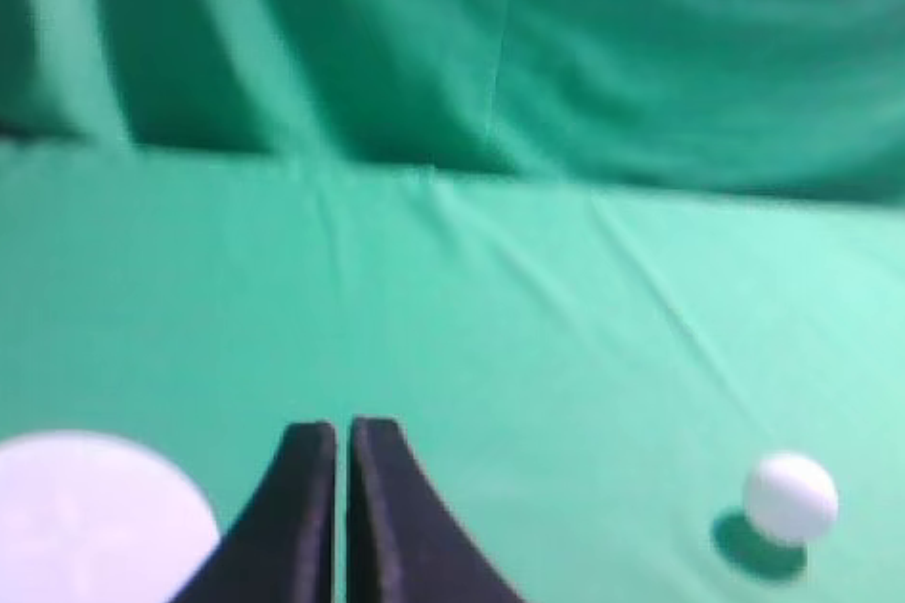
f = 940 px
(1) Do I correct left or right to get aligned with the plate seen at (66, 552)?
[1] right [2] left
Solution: [2]
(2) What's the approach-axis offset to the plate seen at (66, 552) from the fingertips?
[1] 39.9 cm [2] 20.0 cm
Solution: [2]
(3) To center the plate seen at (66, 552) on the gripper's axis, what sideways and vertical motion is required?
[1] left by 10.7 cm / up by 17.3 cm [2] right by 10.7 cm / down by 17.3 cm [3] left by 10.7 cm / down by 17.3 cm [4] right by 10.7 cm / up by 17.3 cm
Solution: [3]
